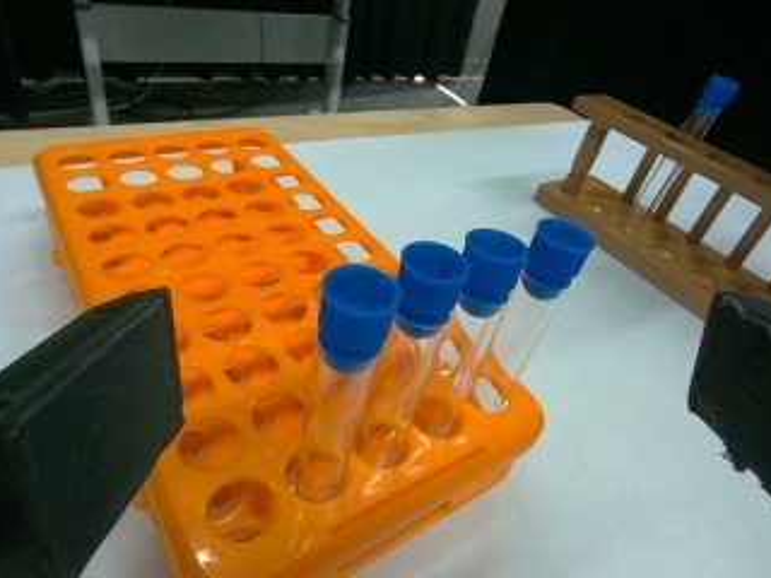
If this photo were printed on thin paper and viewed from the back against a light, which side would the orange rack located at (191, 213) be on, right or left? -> right
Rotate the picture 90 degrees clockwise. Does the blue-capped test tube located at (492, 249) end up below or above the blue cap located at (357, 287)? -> below
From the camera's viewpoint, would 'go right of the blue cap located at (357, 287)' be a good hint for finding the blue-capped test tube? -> yes
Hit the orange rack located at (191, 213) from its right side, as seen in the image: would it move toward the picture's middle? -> no
